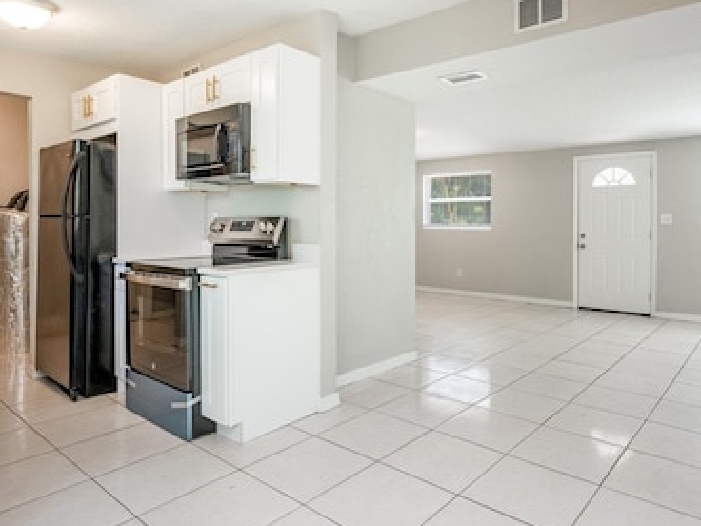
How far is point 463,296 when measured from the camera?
7.79 metres

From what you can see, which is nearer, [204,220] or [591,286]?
[204,220]

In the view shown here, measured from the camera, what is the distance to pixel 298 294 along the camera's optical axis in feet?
9.76

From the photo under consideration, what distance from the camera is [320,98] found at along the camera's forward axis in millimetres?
3015

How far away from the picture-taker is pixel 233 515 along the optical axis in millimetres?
2106

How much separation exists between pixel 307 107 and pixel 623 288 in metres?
5.23

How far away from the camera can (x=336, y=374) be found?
3.44 metres

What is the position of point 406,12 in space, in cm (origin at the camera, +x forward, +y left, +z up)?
(293, -36, 157)

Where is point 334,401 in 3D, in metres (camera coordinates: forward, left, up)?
(3.23, 0.08, -0.86)

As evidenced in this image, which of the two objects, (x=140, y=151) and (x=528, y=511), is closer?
(x=528, y=511)

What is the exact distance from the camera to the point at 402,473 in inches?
92.6

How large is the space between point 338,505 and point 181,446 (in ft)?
3.46

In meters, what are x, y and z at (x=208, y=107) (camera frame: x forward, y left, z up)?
(3.28, 0.90, 1.03)

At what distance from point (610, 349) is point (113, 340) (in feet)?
13.6

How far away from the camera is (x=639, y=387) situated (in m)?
3.37

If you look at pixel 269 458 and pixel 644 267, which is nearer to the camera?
pixel 269 458

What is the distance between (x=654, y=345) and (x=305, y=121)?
156 inches

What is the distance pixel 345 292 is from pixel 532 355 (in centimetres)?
194

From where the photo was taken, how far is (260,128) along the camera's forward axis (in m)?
2.91

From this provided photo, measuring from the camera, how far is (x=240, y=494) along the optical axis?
7.41 ft

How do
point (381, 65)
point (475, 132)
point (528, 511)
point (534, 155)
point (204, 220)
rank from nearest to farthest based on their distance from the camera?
point (528, 511)
point (381, 65)
point (204, 220)
point (475, 132)
point (534, 155)

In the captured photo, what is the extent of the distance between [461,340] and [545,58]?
9.83 feet

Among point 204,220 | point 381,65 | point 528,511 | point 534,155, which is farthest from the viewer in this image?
point 534,155
